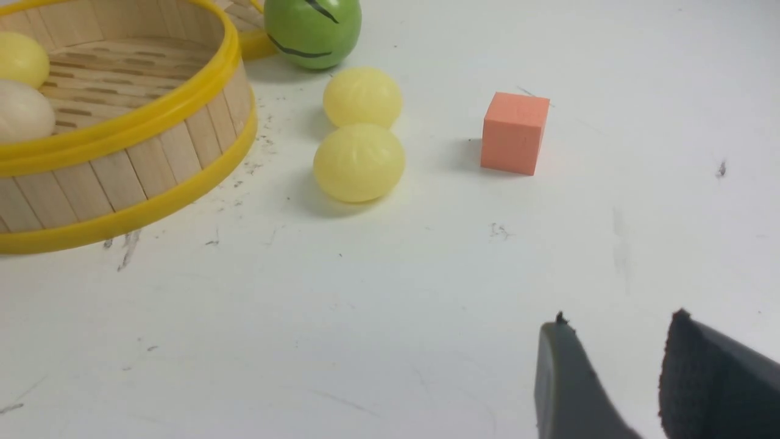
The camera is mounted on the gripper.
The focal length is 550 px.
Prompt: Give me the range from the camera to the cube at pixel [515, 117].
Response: 33.6 cm.

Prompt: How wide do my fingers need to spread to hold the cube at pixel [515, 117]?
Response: 3.6 cm.

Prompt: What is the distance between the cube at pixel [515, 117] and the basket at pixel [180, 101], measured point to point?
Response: 19.5 cm.

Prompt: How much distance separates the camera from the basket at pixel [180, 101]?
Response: 31.2 cm.

